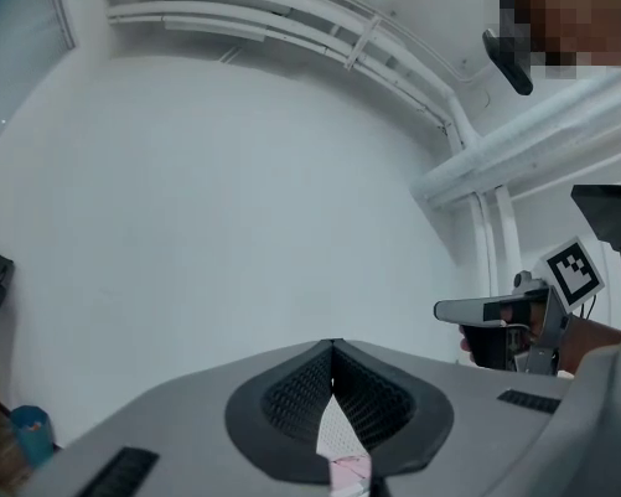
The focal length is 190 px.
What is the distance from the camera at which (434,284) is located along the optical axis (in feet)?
3.526

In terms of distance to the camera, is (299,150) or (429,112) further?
(429,112)

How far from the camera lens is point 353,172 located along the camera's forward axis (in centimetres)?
104.2

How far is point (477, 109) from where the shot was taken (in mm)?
964

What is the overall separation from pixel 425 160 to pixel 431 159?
122 mm

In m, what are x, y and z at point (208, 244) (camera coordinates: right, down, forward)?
(-0.413, -0.015, 0.723)

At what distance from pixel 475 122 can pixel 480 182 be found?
0.688 meters

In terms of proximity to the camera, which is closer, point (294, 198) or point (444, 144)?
point (294, 198)

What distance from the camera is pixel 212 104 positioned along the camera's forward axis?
2.791 ft

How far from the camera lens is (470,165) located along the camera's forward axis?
2.594ft

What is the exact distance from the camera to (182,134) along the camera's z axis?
2.521ft

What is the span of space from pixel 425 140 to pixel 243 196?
1.735 metres

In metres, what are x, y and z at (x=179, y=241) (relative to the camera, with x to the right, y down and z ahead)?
(-0.532, -0.030, 0.686)

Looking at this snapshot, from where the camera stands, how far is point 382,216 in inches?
41.01

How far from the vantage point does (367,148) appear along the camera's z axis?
3.723 feet

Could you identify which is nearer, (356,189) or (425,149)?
(356,189)

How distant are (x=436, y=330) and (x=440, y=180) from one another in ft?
3.241

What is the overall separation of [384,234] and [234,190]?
81.8 cm

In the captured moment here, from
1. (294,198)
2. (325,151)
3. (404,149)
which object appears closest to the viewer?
(294,198)

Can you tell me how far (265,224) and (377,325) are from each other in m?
0.735

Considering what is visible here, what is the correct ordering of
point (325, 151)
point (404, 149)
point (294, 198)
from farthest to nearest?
point (404, 149) → point (325, 151) → point (294, 198)

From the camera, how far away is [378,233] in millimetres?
1004

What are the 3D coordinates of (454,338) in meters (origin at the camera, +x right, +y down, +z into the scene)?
(1.025, 0.666, 1.046)
